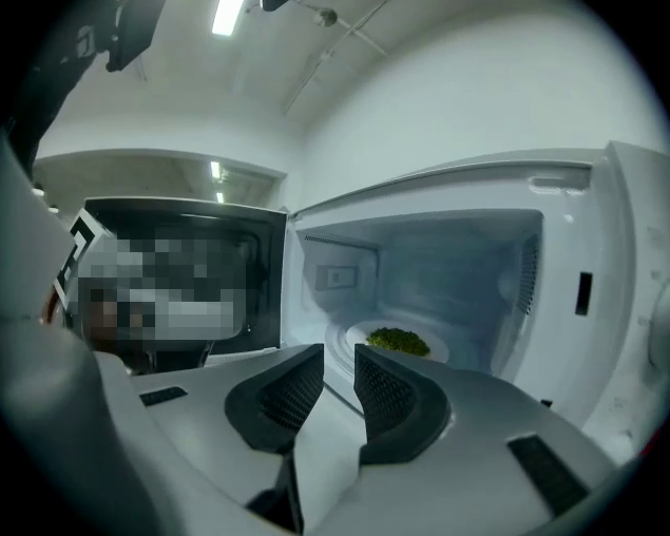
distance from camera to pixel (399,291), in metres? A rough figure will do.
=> 0.39 metres
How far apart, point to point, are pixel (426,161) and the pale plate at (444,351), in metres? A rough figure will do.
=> 0.95 metres
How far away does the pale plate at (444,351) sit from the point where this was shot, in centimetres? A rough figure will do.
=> 19 centimetres
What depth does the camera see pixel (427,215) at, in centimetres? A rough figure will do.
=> 11 centimetres
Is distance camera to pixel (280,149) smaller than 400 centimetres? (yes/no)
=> yes
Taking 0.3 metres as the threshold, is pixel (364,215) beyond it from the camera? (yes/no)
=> no
